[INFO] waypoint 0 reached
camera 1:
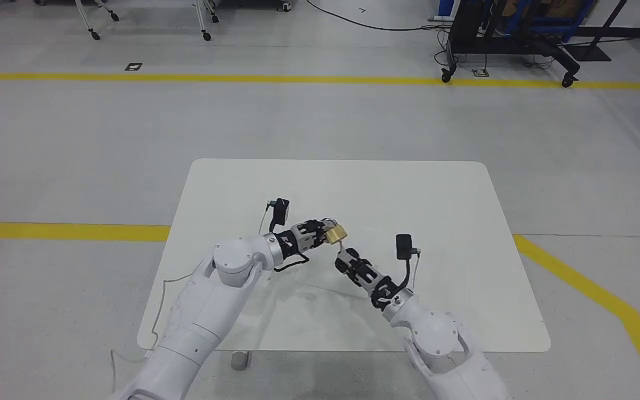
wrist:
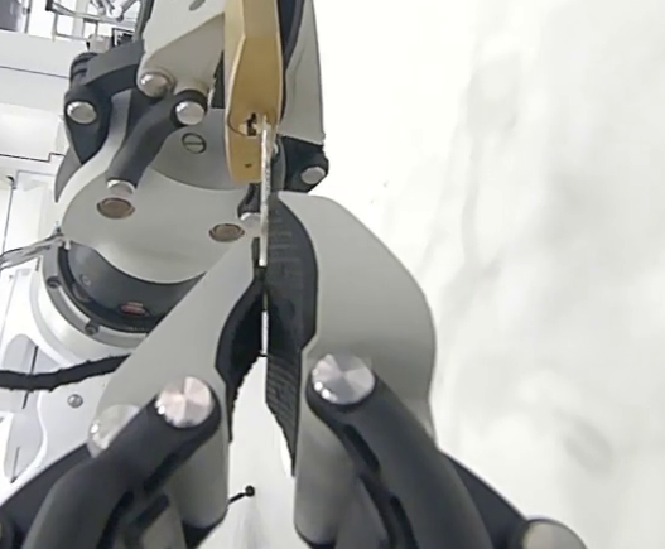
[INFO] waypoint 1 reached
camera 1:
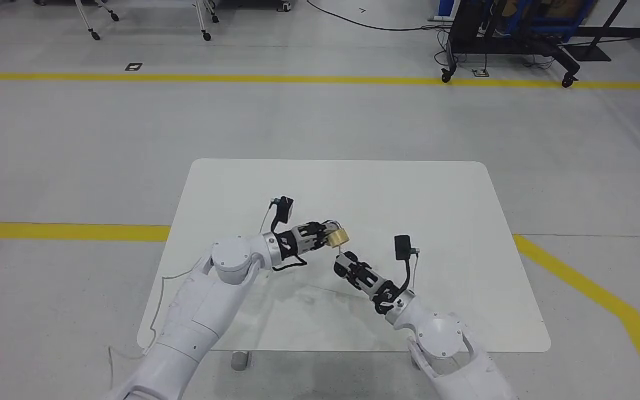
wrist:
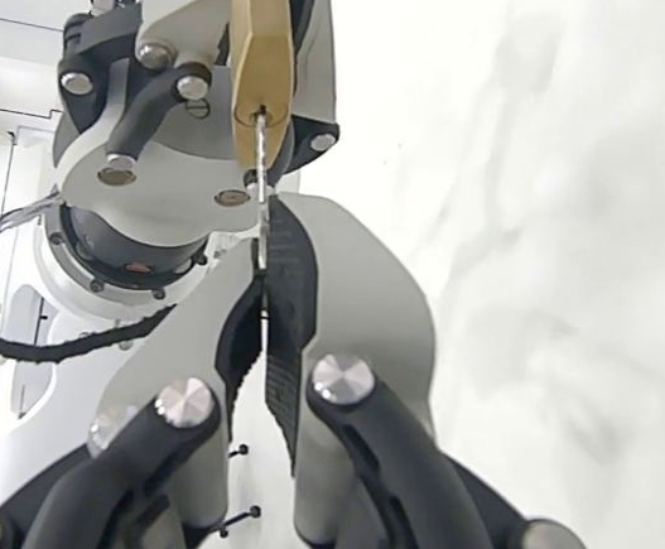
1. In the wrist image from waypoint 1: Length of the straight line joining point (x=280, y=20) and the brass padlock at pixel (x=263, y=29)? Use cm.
Around 0.4 cm, point to point.
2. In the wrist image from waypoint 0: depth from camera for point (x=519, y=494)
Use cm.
Estimated at 26.9 cm.
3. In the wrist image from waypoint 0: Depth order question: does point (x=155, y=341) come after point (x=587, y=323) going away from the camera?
no
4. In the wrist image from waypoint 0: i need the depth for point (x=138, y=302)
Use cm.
It's roughly 23.2 cm from the lens.
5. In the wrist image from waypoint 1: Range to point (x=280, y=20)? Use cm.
Its depth is about 11.2 cm.
